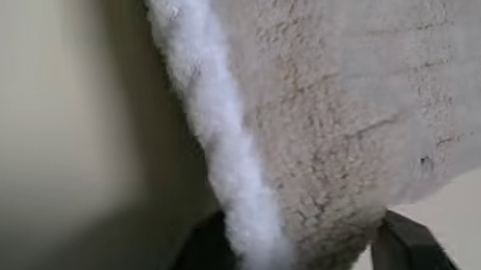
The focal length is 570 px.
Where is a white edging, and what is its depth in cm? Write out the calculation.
Pixel: (188, 33)
Endpoints: (166, 60), (227, 43)
Size in pixels = √((227 - 166)² + (60 - 43)²) = 63 px
Physical size ≈ 1.1 cm
Distance from the camera = focal length × physical size / size in pixels = 570 × 1.1 / 63 = 10.0 cm
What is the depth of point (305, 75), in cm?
11.5
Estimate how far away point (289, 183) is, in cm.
10.9
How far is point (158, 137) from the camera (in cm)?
13.2
